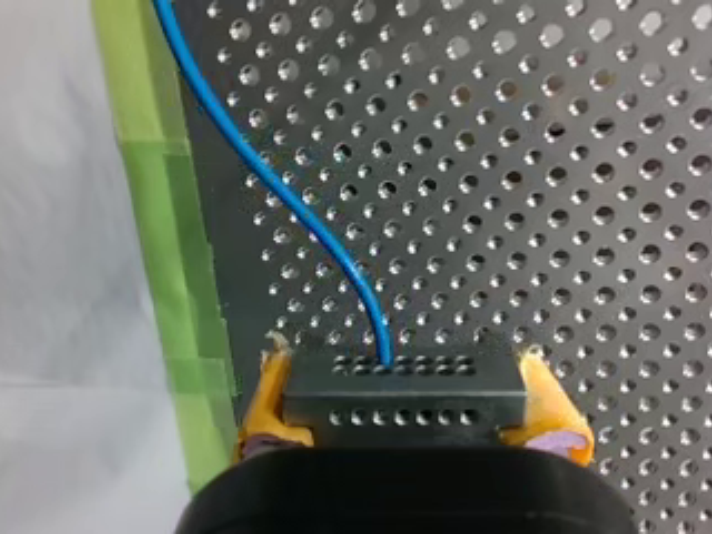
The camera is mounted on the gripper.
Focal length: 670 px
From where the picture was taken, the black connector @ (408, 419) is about 0.110 m away.
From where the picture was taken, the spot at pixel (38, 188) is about 0.389 m away.
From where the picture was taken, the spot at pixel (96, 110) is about 0.357 m away.
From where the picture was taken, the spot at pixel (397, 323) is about 0.354 m away.
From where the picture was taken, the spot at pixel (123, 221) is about 0.379 m away.
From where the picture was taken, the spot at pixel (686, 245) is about 0.300 m away.
